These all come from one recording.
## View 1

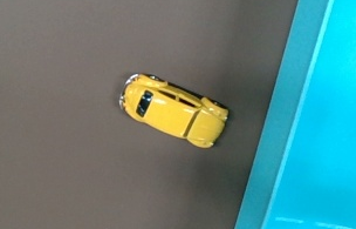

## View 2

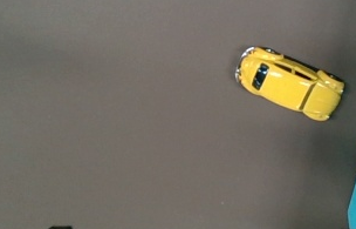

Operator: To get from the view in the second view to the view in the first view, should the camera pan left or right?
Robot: Right.
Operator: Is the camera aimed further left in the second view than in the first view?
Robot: Yes.
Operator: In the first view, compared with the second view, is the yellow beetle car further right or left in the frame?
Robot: Left.
